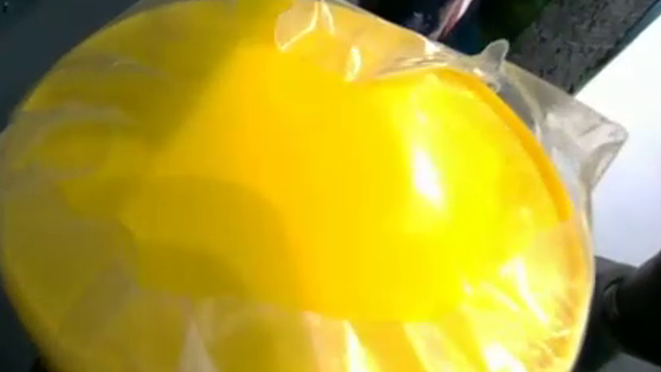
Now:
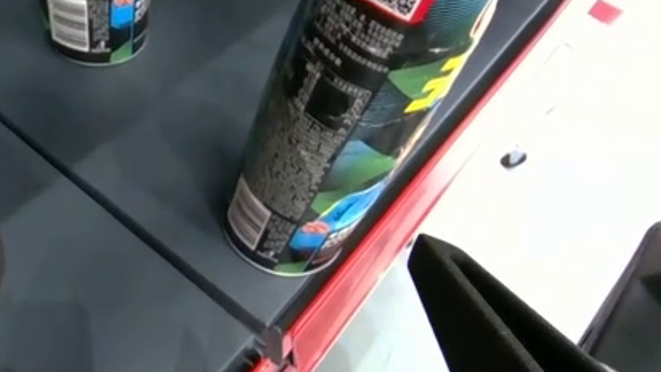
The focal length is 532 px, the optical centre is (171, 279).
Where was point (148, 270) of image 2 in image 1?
out of view
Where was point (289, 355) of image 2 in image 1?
out of view
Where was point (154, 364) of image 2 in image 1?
out of view
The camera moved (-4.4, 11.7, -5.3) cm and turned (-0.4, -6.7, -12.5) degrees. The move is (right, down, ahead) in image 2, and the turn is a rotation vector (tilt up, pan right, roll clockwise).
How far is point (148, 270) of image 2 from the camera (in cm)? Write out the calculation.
Match in image 1: out of view, so can't triangulate
Depth by eye ≈ 26.5 cm
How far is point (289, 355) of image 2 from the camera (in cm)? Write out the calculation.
Match in image 1: out of view, so can't triangulate
Depth by eye ≈ 26.8 cm
